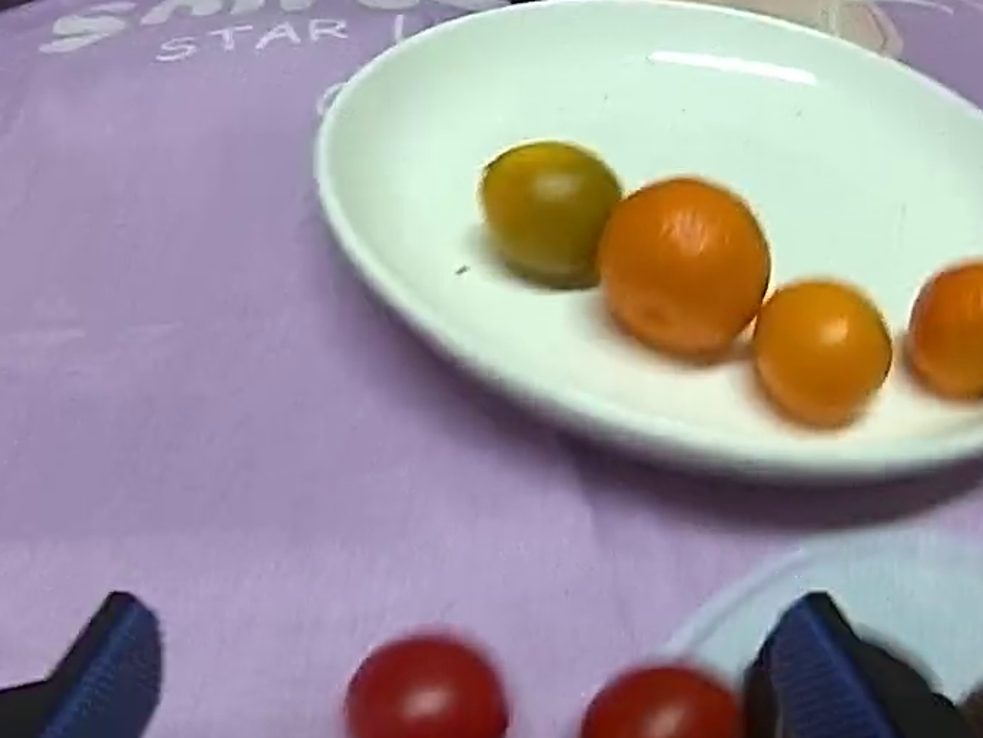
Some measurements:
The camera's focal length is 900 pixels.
Query: Please check if the small orange fruit seen at [687, 265]'s width goes beyond 0.02 m.
Result: yes
Query: If I'm looking through this camera, how far away is the white plate seen at [874, 179]?
Result: about 0.314 m
Query: If I'm looking through this camera, how far away is the small orange fruit seen at [687, 265]?
Result: about 0.213 m
Query: How far is the white plate seen at [874, 179] from the small orange fruit seen at [687, 265]?
Result: about 0.151 m
